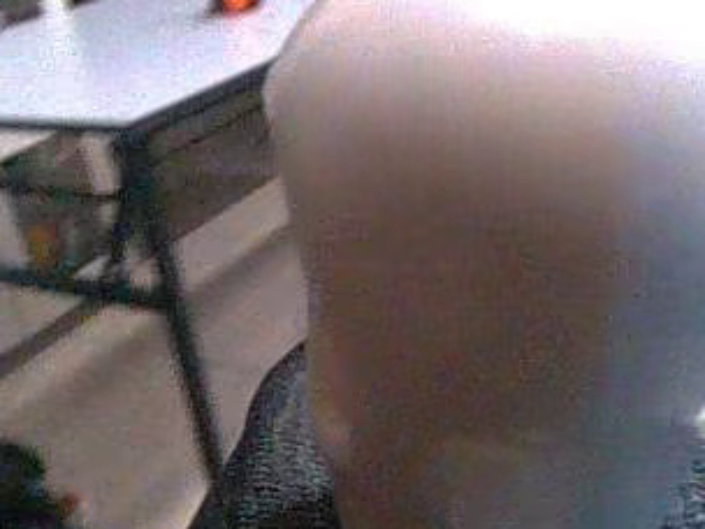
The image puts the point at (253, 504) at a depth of 6.5 cm.
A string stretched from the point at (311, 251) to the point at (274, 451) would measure 1.8 cm.
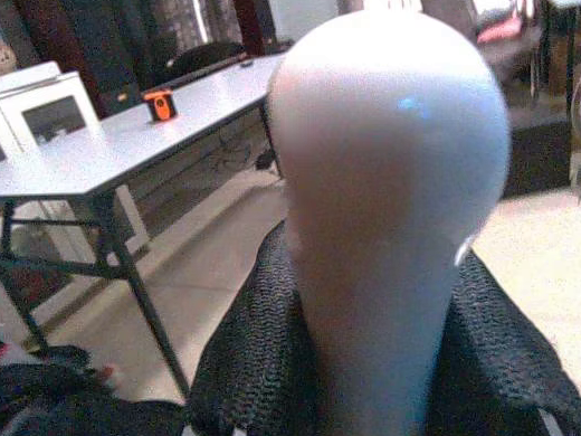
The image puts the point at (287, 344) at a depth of 6.4 cm.
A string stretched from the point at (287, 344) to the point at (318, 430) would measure 1.8 cm.
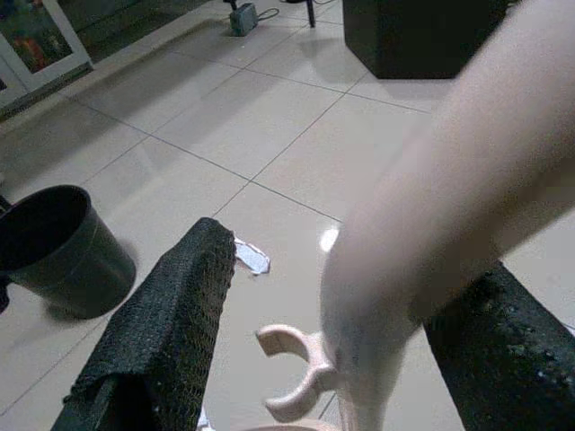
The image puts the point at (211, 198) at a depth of 105.9 cm.
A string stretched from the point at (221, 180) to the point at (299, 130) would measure 30.8 cm.
